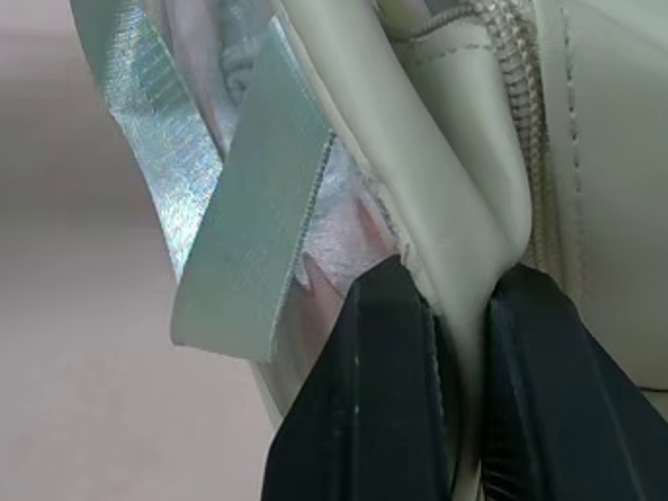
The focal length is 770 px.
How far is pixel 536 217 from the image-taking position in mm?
97

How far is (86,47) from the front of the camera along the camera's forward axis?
0.213 m

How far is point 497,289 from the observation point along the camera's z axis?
81 millimetres

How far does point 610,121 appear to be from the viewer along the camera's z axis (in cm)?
9.4

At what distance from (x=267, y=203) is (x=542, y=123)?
0.132 feet

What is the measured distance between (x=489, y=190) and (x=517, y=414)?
3.0cm

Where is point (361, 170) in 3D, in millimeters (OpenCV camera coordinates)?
(3, -9, 86)

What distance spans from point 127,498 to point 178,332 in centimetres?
8.6

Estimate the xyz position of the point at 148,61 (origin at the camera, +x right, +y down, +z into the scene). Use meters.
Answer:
(-0.047, -0.049, 0.196)

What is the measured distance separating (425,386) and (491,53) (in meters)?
0.044

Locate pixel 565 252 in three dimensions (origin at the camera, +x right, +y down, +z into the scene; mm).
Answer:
(31, 0, 100)

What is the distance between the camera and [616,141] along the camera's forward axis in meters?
0.095

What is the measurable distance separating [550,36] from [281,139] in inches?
1.43

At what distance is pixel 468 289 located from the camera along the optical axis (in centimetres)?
7.8

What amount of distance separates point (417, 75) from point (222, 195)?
0.038m

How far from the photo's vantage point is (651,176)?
97mm

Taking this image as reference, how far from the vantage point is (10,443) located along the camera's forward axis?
0.732 ft

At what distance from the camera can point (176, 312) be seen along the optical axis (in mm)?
144
